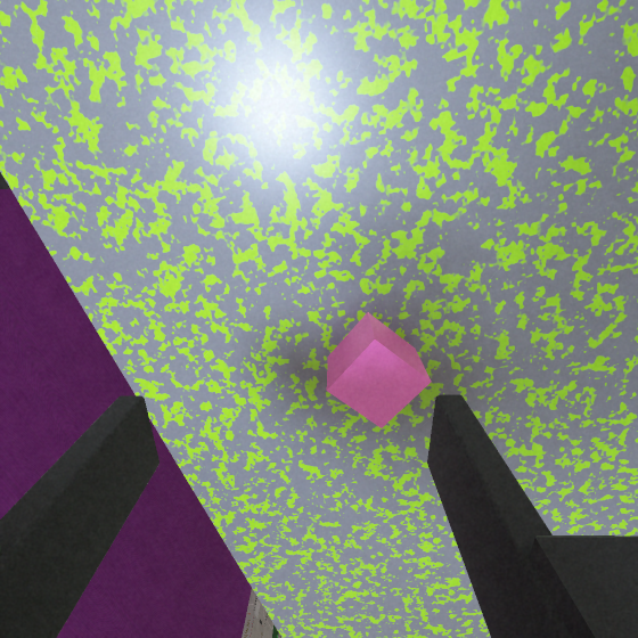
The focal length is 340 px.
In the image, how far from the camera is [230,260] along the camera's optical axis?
0.198 m

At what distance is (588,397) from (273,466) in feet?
0.720

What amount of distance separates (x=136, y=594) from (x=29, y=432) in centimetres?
34.0

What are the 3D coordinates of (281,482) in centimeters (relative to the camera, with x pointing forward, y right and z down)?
(26.0, -2.8, 12.5)

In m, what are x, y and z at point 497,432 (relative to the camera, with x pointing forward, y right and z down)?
(0.235, 0.123, 0.078)

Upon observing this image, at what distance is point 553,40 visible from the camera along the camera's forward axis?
155mm

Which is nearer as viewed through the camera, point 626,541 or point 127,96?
point 626,541

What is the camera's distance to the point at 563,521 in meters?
0.263

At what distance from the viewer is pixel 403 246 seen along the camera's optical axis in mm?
191

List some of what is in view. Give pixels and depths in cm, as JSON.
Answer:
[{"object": "block", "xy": [375, 371], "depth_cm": 17.7}]

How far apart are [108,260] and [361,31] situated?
0.588 ft

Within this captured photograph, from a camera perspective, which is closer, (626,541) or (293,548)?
(626,541)

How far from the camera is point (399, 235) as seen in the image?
0.189m

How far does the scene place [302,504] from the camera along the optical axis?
26.8cm

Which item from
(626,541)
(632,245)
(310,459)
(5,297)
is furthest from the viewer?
(5,297)

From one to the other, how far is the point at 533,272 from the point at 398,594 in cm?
29.6

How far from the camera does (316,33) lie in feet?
0.517

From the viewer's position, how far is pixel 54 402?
541 mm
